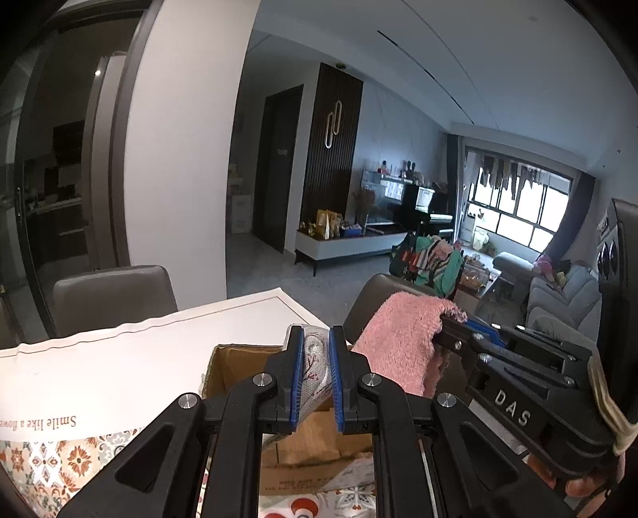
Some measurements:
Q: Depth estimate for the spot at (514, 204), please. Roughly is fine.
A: 3.7m
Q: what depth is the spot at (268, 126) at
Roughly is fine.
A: 2.9m
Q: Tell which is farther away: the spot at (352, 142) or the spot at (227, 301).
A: The spot at (352, 142)
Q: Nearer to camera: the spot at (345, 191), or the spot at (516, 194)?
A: The spot at (345, 191)
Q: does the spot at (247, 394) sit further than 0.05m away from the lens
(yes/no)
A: Yes
